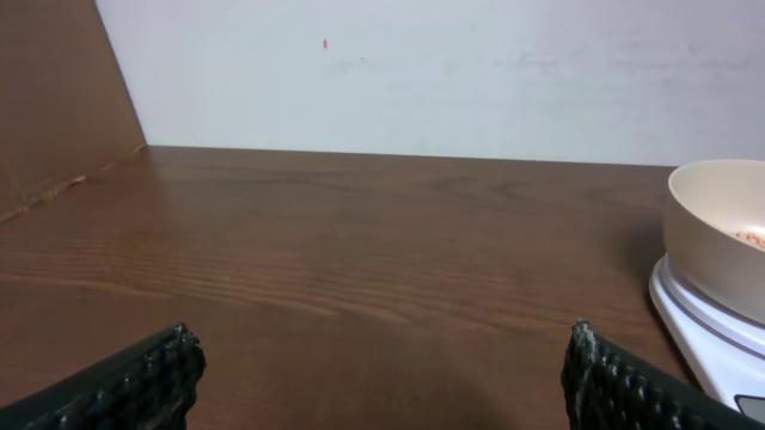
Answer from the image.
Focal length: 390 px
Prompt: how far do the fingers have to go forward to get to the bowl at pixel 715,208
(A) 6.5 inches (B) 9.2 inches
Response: B

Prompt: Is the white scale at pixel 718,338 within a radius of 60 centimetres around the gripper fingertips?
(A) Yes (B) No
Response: A

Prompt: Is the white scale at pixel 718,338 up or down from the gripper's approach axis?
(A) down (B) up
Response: A

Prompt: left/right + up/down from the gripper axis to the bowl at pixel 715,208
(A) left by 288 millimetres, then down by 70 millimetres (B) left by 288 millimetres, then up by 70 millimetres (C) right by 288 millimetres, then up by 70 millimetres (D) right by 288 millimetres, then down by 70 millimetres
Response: D

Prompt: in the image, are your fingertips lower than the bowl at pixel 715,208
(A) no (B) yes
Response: B

